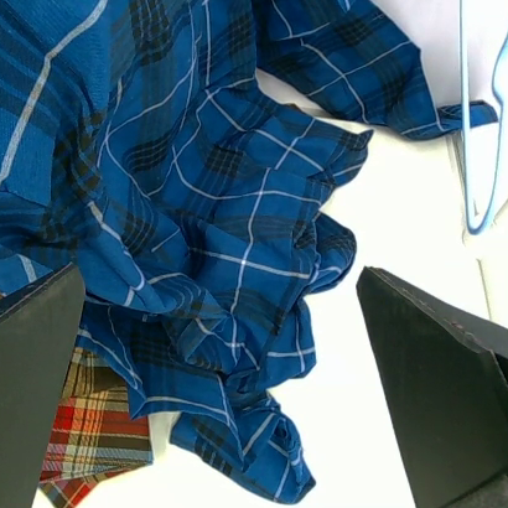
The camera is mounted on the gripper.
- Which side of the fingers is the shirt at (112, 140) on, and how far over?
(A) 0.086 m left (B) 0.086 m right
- A
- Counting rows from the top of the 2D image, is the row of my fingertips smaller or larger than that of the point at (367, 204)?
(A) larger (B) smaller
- A
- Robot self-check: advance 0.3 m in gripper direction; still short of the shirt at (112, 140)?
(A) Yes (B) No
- B
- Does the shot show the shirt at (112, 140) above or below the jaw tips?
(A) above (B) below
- A
